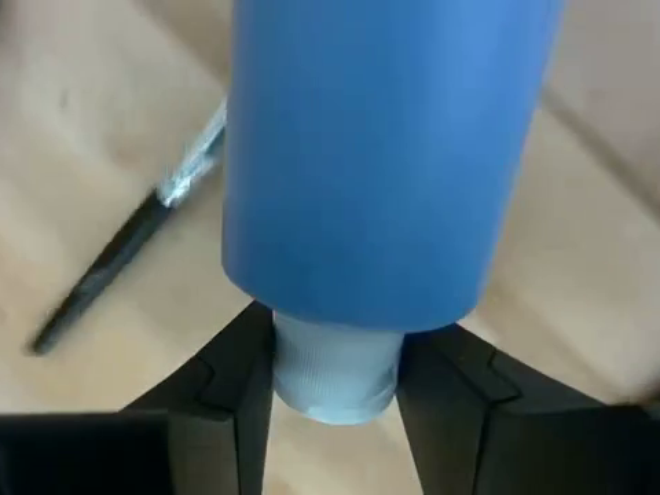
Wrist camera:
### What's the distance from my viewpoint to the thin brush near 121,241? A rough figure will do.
5 inches

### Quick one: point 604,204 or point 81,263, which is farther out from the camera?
point 81,263

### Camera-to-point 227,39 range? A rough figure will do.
4 inches

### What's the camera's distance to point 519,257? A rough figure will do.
4 inches

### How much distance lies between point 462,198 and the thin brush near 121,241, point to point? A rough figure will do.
4 inches

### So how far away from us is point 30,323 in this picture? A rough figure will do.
6 inches

